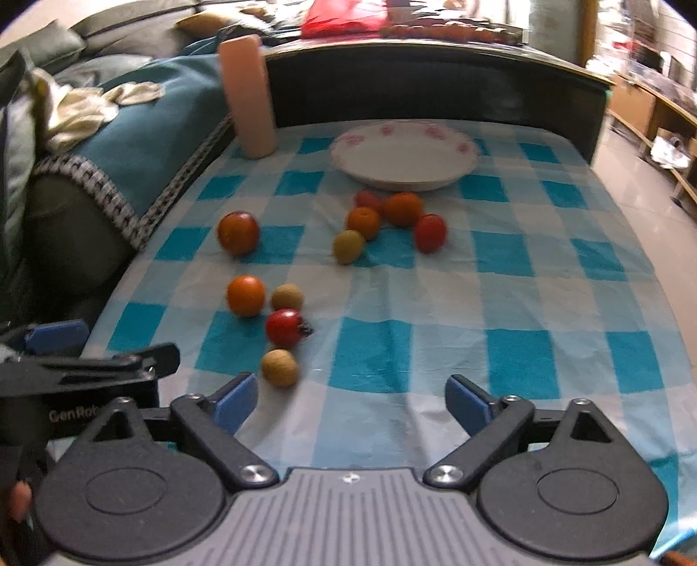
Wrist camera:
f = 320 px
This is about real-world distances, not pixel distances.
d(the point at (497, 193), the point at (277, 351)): 297 mm.
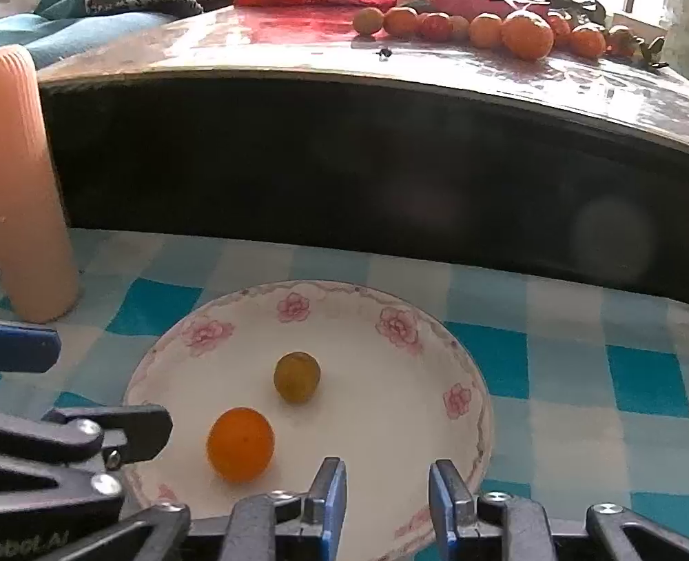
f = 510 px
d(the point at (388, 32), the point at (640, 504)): 415 mm.
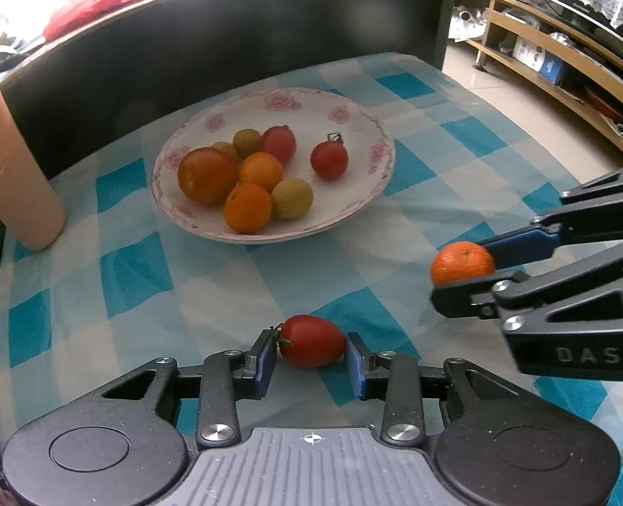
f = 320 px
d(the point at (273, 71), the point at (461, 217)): 273 mm.
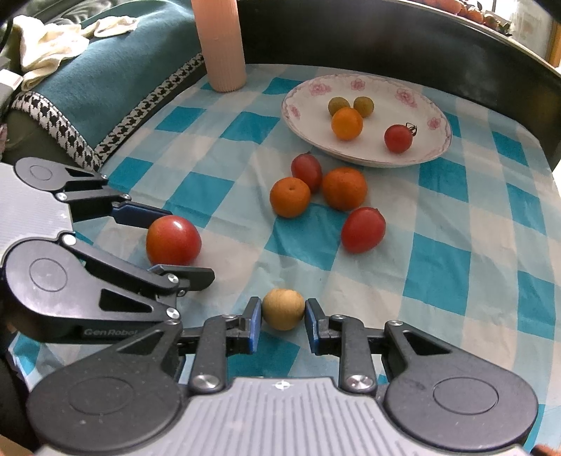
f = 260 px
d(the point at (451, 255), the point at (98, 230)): 333 mm.
